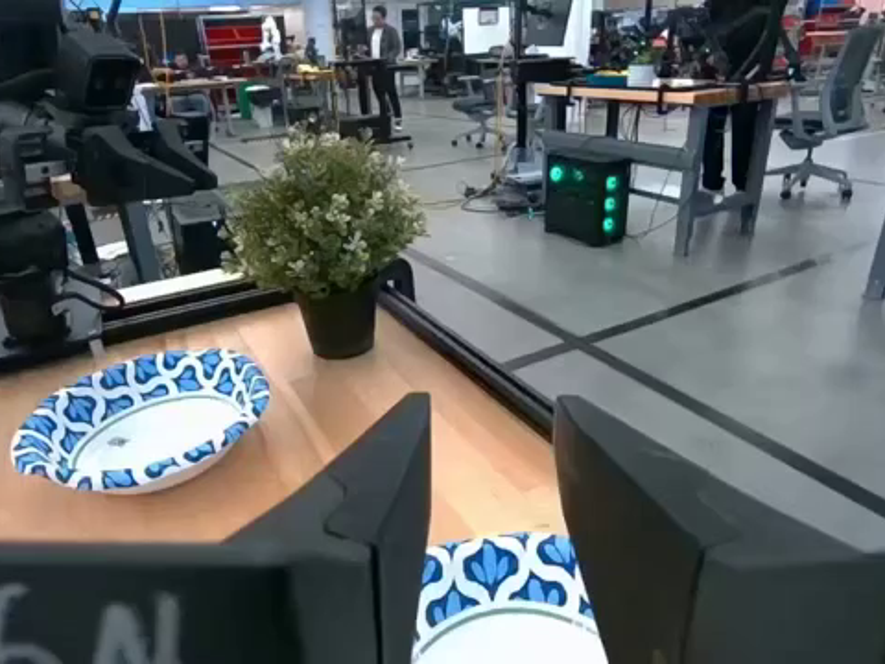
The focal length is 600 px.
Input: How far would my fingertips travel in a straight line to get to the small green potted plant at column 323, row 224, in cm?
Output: 42.7cm
